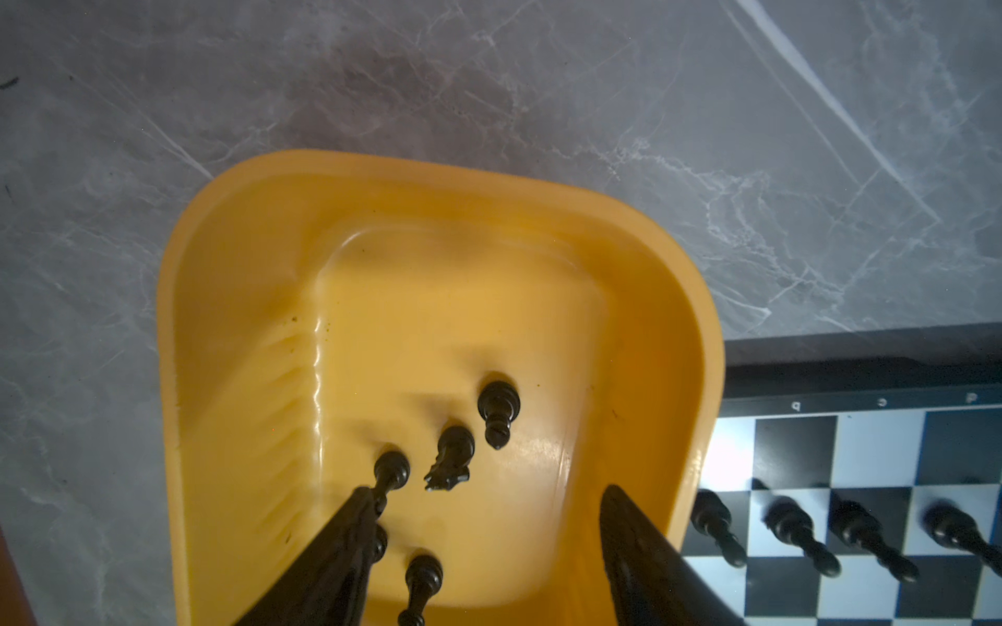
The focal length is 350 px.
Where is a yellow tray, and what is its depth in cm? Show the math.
Location: (244, 227)
Edges: (160, 388), (722, 388)
Span in pixels = 722 − 160 = 562 px
Real span ≈ 16.5 cm
Distance from the camera = focal length × real span ÷ span in pixels = 350 × 16.5 ÷ 562 = 10.3 cm
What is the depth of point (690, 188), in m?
0.146
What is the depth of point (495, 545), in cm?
18.3
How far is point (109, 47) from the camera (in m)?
0.156
